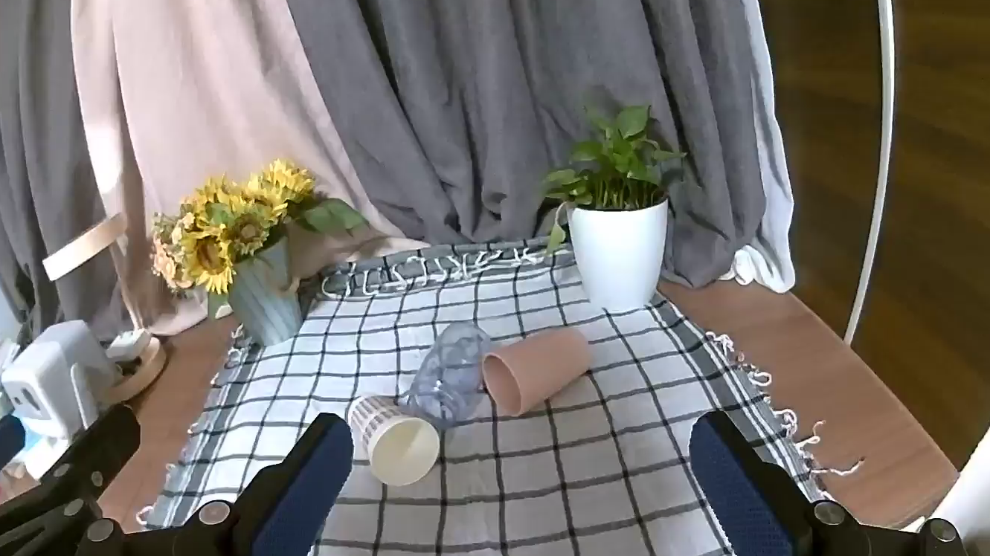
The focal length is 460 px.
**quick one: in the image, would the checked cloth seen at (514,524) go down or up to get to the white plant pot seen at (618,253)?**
up

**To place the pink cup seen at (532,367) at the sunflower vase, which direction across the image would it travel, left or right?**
left

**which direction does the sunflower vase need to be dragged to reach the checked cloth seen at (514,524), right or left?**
right

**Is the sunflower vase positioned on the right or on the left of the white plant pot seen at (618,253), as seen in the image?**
left

